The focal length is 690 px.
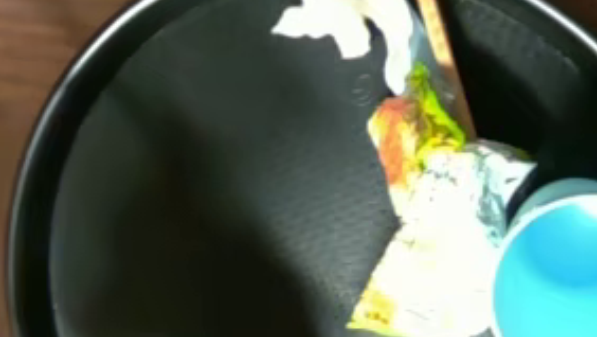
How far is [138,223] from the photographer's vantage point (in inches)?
15.07

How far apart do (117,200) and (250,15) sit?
12.6 cm

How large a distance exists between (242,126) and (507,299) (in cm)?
15.9

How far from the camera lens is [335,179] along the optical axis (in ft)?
1.138

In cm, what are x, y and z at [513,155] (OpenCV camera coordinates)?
(9.0, -0.5, 28.5)

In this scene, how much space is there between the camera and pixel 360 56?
1.091 ft

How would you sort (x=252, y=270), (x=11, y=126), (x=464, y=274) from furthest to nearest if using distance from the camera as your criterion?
1. (x=11, y=126)
2. (x=252, y=270)
3. (x=464, y=274)

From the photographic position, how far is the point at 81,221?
0.392m

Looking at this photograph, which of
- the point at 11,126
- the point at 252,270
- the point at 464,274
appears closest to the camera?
the point at 464,274

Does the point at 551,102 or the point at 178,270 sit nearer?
the point at 551,102

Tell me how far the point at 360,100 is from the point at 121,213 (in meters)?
0.147

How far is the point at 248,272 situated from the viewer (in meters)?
0.369

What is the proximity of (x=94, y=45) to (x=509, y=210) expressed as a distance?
22.0 centimetres

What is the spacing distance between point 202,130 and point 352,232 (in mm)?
94

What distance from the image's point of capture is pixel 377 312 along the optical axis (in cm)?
32.4

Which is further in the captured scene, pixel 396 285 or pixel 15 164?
pixel 15 164

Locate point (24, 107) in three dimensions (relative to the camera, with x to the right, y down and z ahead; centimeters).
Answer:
(-15.5, -3.5, 39.5)

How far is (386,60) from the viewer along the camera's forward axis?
32.8 cm

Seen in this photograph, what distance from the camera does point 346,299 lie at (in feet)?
1.168

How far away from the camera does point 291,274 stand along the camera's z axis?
0.363 meters

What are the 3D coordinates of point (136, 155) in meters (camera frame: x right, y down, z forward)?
(-0.087, -0.008, 0.376)

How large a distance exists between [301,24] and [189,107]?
0.266 feet

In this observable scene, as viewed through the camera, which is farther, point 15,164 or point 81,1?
point 15,164
